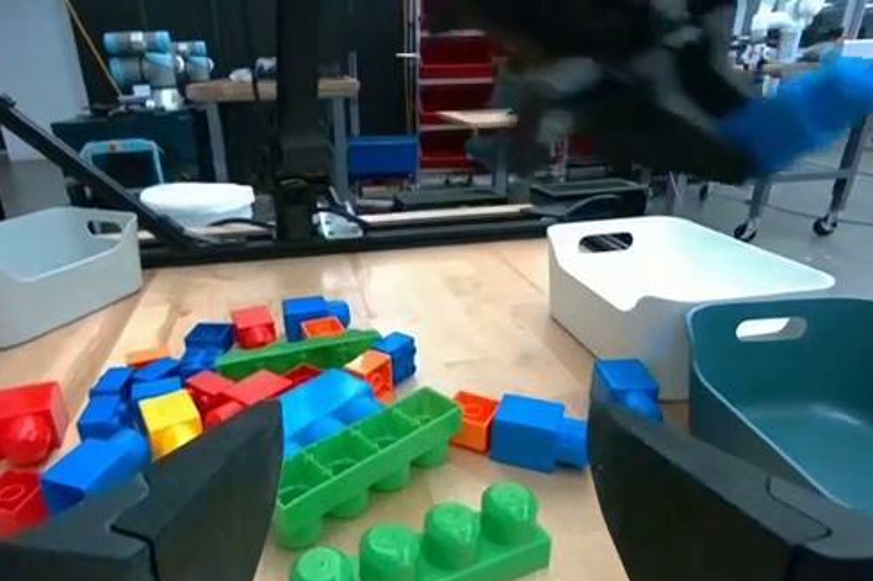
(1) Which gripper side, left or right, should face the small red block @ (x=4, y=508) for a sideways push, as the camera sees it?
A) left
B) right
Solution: A) left
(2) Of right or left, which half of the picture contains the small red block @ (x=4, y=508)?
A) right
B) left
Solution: B) left
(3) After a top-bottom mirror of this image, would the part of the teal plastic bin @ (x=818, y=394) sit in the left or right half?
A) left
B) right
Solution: B) right
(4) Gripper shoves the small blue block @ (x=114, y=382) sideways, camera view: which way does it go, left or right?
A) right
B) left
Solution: B) left
